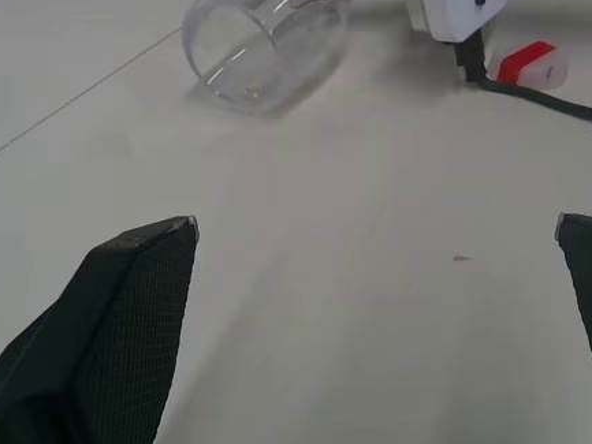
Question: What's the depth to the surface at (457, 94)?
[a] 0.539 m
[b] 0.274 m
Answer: b

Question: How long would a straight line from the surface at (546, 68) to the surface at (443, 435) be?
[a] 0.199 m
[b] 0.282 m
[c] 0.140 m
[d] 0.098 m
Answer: a

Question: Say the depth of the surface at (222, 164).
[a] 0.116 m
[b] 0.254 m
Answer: b

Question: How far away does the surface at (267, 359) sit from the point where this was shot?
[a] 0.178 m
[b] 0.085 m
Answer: a

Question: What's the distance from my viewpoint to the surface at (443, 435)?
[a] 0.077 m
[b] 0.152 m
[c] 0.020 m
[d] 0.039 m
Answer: b

